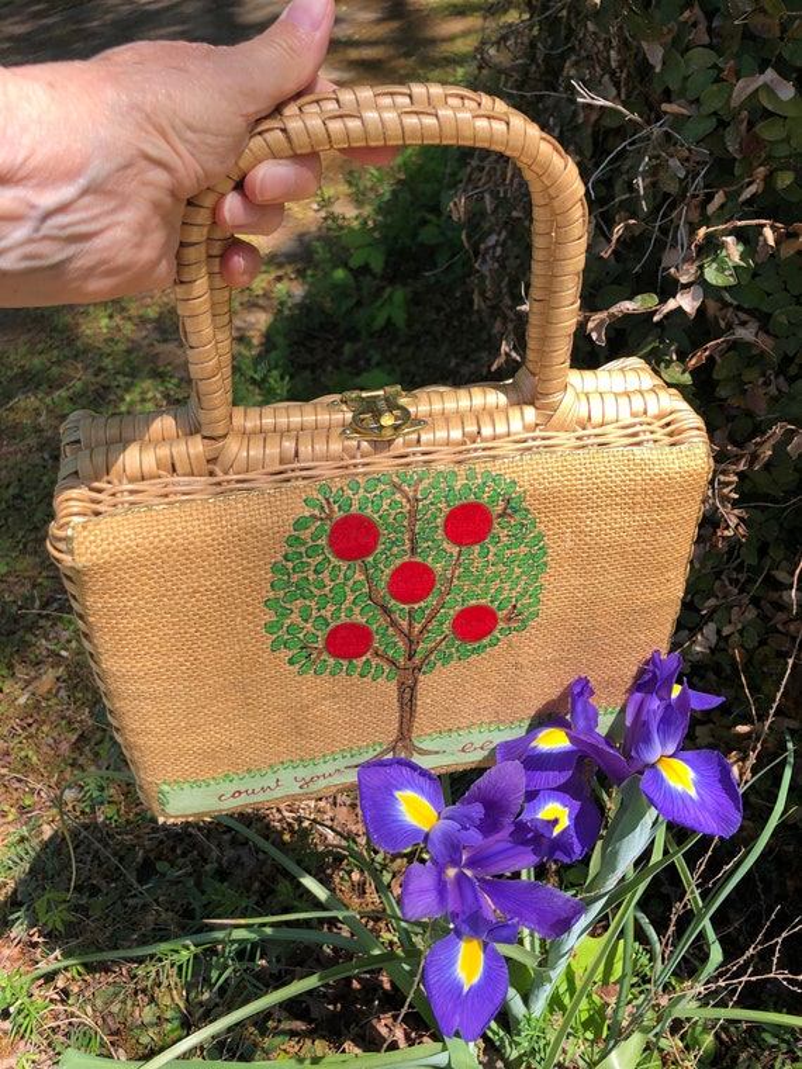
Q: Give the depth of the metal latch at (x=379, y=414) relative to the camera. Tell me briefly.
A: 58.9 centimeters, roughly.
Q: hey which is further back, the surface at (x=737, y=345) or the purse handle loop at (x=396, y=131)
Answer in a sentence.
A: I'd go with the surface at (x=737, y=345).
Q: What distance separates the metal latch at (x=379, y=414) from the wicker handbag at (x=376, y=523)? Tell me briefly.
A: Just about 4.6 centimeters.
Q: Not the pixel distance, the real one: how far is the surface at (x=556, y=578) from the purse handle loop at (x=396, y=131)? Tell me briefly.
A: 20.6 centimeters
